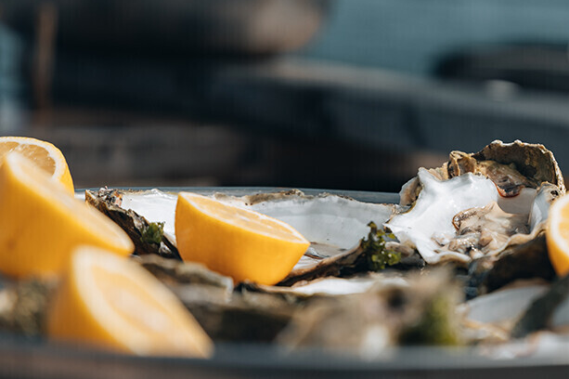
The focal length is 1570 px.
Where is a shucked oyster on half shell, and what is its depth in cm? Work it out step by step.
Pixel: (286, 205)
Edge pixels: (85, 197), (381, 225)
Size in the image = sqrt((381 - 85)**2 + (225 - 197)**2) = 297 px
True size ~ 13.6 cm
Distance from the camera = focal length * true size / size in the image = 1570 * 13.6 / 297 = 71.9 cm
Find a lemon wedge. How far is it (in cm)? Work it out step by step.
Pixel: (122, 309)
Edge pixels: (60, 285), (211, 343)
Size in the image = sqrt((211 - 60)**2 + (343 - 285)**2) = 162 px
True size ~ 5.2 cm
Distance from the camera = focal length * true size / size in the image = 1570 * 5.2 / 162 = 50.4 cm
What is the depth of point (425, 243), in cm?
68.0
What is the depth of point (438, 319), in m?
0.50
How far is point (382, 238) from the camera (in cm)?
68.0
